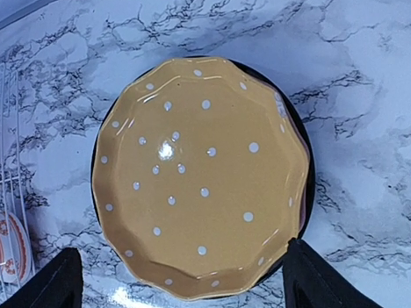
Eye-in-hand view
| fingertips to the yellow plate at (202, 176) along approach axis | 5 inches |
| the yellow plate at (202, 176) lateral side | right |
